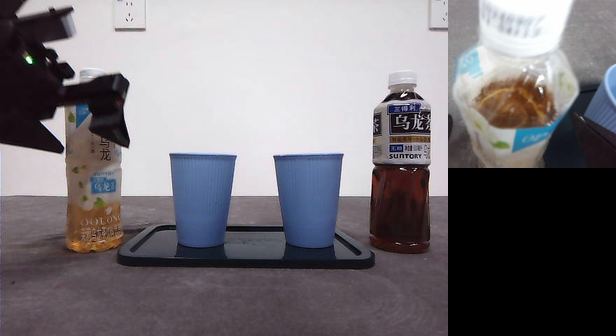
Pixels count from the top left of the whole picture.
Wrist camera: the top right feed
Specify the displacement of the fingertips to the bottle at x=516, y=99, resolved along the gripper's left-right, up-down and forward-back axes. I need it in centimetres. 0.1 right / 0.3 up / 2.2 forward
